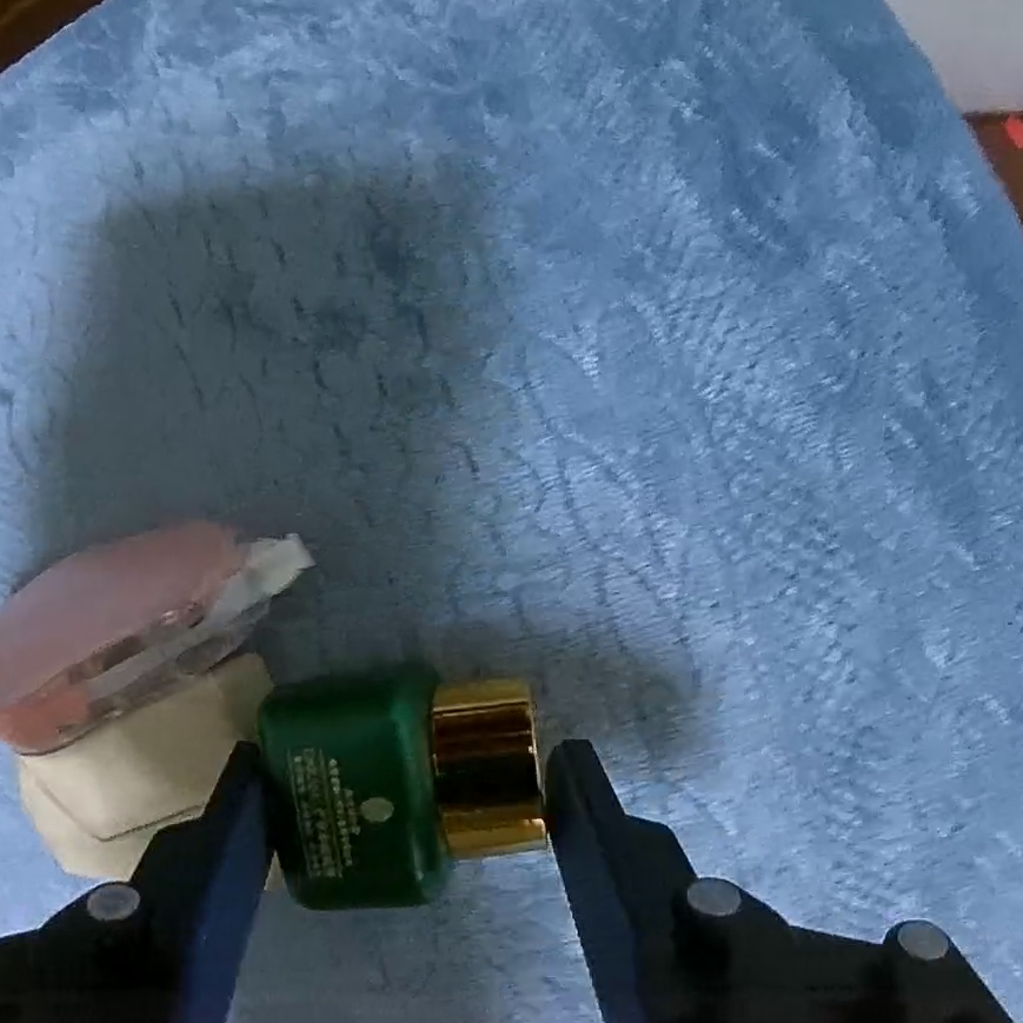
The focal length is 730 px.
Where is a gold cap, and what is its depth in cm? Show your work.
Location: (486, 763)
Edges: (477, 681), (495, 853)
Apparent size = √((495 - 477)² + (853 - 681)²) = 173 px
True size ≈ 2.6 cm
Depth = focal length × true size / apparent size = 730 × 2.6 / 173 = 11.0 cm
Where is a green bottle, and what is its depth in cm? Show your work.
Location: (394, 774)
Edges: (270, 805), (540, 767)
Apparent size = √((540 - 270)² + (805 - 767)²) = 273 px
True size ≈ 4.0 cm
Depth = focal length × true size / apparent size = 730 × 4.0 / 273 = 10.7 cm
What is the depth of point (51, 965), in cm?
6.2
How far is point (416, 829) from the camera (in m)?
0.098
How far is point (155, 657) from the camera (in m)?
0.116
